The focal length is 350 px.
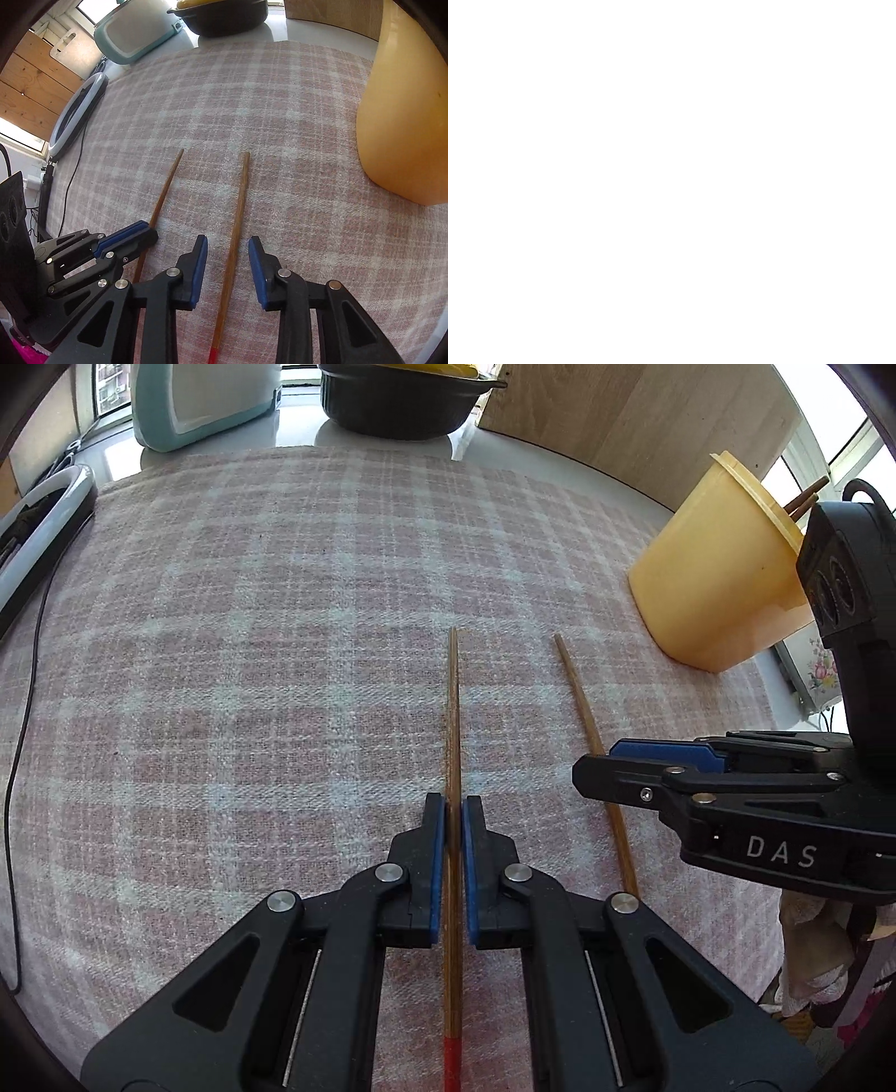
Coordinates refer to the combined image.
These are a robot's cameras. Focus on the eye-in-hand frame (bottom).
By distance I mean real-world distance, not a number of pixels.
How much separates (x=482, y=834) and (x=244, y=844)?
3.27 inches

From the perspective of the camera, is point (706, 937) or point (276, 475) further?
point (276, 475)

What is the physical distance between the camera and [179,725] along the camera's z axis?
106 mm

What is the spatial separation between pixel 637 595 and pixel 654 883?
0.666ft

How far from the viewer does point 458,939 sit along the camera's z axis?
0.350 feet

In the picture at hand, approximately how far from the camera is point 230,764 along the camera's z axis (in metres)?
0.109

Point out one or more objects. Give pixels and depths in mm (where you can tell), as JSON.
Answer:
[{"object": "checked cloth", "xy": [251, 644], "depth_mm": 128}, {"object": "black pot", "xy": [404, 397]}, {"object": "wooden board", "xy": [644, 420]}, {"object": "teal appliance", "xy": [208, 397]}, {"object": "yellow utensil tub", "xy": [722, 578], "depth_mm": 149}]

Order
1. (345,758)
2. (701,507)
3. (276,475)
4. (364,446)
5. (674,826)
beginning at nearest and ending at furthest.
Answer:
(674,826) → (345,758) → (701,507) → (276,475) → (364,446)

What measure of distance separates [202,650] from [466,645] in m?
0.122

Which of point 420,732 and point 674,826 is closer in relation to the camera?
point 674,826

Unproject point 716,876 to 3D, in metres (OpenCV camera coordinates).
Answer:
(0.177, 0.105, 0.159)

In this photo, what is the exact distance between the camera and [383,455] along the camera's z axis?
212 millimetres

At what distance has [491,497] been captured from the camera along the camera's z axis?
0.224 m

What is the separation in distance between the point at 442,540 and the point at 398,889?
18.3cm

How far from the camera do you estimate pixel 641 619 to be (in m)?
0.223

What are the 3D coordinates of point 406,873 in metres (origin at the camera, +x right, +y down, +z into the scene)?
(-0.011, 0.038, 0.077)

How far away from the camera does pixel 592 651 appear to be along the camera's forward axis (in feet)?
0.616

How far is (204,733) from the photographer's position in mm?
109
